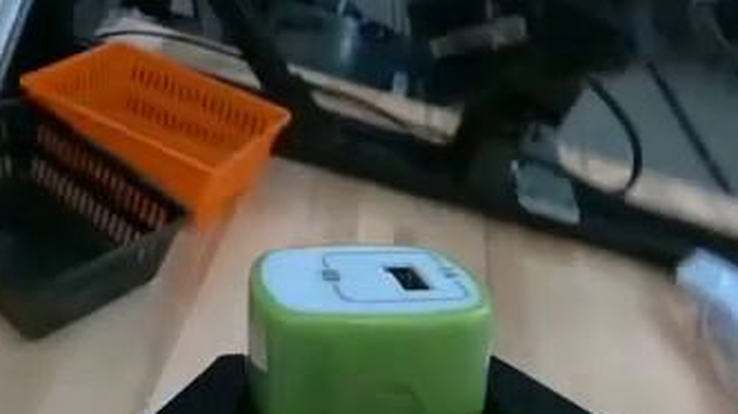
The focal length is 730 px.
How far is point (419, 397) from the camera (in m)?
0.083
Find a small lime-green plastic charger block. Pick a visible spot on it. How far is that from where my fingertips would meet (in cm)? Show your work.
Where the fingertips would meet: at (371, 395), depth ≈ 10.9 cm
Small lime-green plastic charger block: at (372, 312), depth ≈ 8.1 cm
Forward = object depth - fingertip depth = 8.1 - 10.9 = -2.8 cm
Right of the fingertips ≈ -0.3 cm
Down from the fingertips ≈ -1.4 cm
Total distance = √(forward² + right² + down²) = √((-2.8)² + (-0.3)² + (-1.4)²) = 3.1 cm
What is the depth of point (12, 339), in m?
0.372
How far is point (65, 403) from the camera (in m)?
0.350
